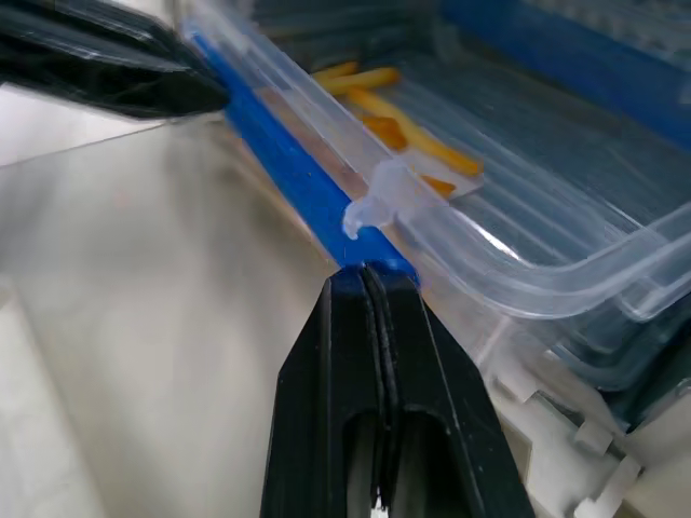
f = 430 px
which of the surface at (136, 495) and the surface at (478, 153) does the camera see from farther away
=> The surface at (478, 153).
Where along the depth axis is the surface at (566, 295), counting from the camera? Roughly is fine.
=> About 8 centimetres.
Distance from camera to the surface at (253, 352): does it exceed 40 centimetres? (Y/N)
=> N.
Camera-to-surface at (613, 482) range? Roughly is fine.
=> About 12 centimetres.
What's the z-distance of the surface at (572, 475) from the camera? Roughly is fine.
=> About 13 centimetres.
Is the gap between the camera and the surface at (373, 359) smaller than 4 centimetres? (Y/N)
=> N.
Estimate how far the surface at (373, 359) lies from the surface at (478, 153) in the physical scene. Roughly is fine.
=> About 19 centimetres.
